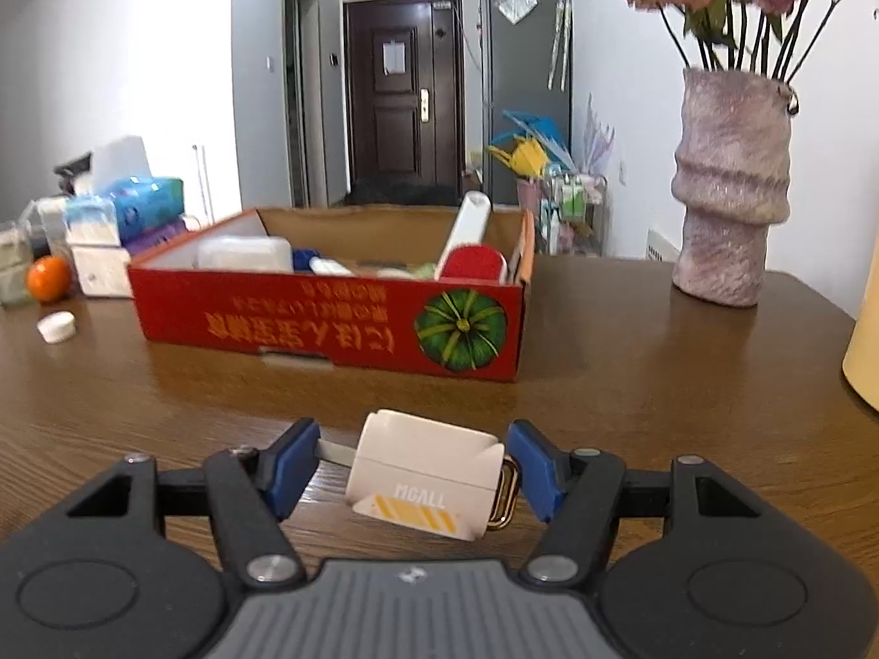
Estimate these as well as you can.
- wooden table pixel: (x=638, y=366)
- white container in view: Yes.
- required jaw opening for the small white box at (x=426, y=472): 4 cm.
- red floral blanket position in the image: No red floral blanket visible.
